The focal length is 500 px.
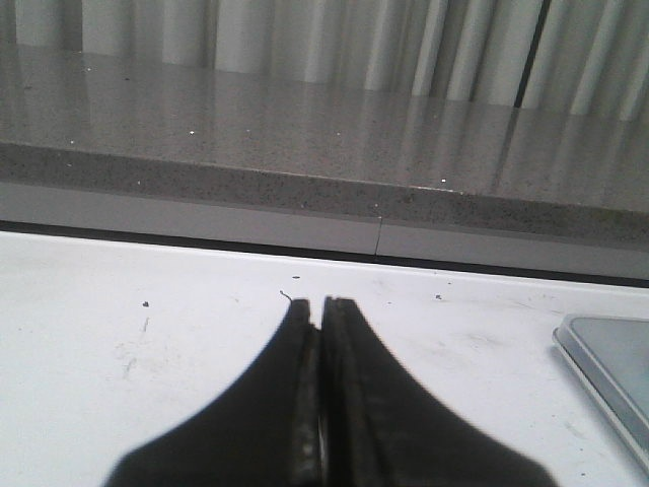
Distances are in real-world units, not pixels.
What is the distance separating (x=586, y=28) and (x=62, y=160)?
3.486ft

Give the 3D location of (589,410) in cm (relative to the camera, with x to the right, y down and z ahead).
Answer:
(20.0, 14.3, 38.0)

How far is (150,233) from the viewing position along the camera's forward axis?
21.24 inches

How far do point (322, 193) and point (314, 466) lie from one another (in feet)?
1.49

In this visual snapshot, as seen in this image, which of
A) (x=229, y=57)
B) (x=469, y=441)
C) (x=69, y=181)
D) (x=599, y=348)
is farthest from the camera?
(x=229, y=57)

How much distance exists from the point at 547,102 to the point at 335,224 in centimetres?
81.8

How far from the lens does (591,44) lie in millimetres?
1075

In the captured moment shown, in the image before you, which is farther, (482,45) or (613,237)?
(482,45)

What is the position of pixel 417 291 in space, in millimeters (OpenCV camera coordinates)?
(95, 73, 512)

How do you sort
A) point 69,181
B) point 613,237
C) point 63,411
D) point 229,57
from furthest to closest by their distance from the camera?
point 229,57 > point 613,237 > point 69,181 > point 63,411

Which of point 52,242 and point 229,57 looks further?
point 229,57

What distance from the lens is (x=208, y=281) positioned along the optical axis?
1.575ft

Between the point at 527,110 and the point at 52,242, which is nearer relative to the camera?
the point at 52,242

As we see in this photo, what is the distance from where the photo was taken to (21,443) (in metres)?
0.29

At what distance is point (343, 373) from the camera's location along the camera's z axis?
88 mm

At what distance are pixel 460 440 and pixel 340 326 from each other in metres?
0.04

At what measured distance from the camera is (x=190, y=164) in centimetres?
50.2

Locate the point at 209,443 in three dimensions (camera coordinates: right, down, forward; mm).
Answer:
(-14, 28, 62)

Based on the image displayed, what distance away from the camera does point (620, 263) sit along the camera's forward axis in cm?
57.5

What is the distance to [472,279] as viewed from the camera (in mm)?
552

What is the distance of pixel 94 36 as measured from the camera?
1034mm

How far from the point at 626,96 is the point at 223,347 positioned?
1114mm

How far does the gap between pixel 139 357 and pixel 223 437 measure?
34.2cm
